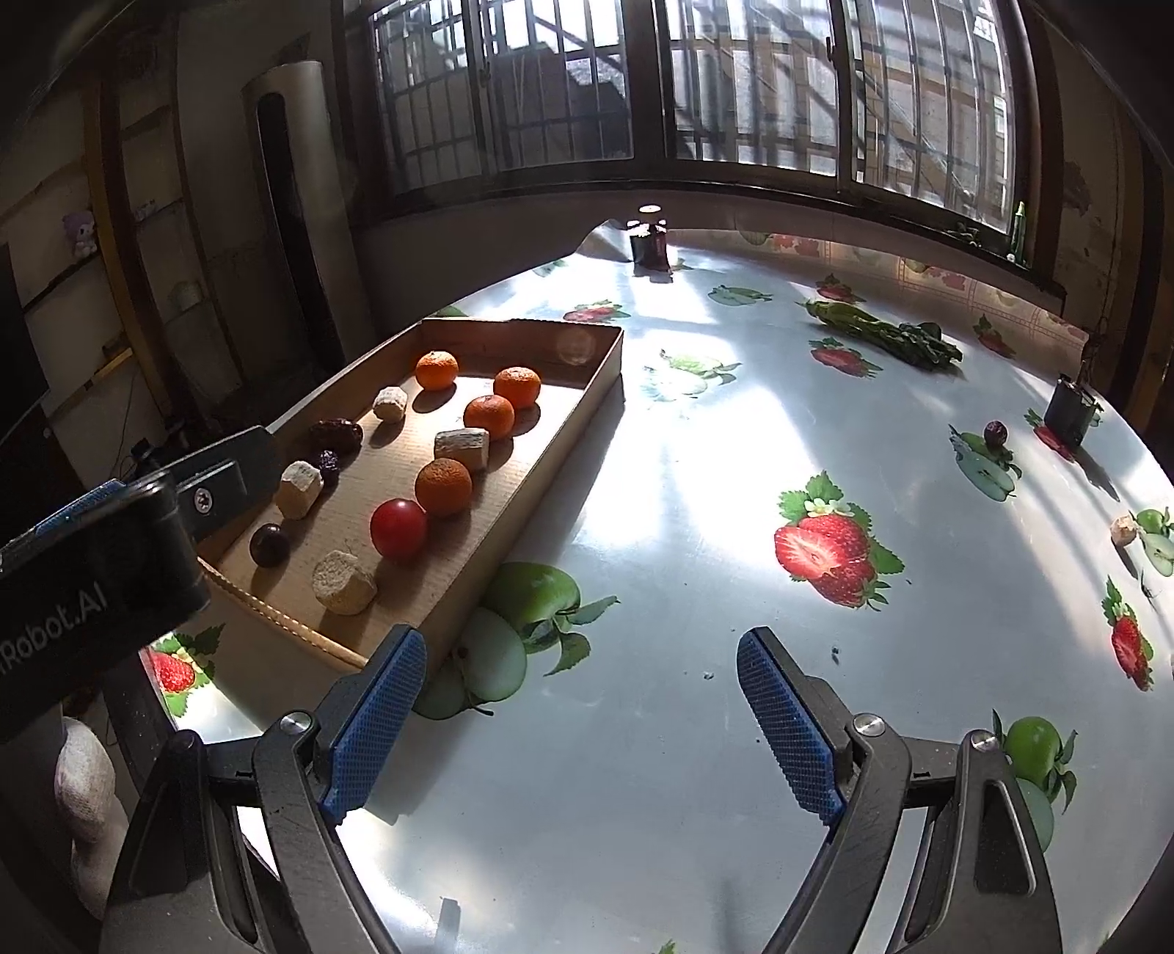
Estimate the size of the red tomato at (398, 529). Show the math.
True size ≈ 3.0 cm
Opposite edges: (398, 498), (398, 560)
Size in pixels = 560 - 498 = 62 px
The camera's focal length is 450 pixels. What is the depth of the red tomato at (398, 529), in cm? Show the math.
Depth = focal length · true size / size in pixels = 450 · 3.0 / 62 = 21.8 cm
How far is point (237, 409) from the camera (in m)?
1.172
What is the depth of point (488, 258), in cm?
148.3
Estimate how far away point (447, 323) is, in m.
0.379
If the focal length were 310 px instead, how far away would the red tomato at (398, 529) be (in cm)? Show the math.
Depth = focal length · true size / size in pixels = 310 · 3.0 / 62 = 15.0 cm
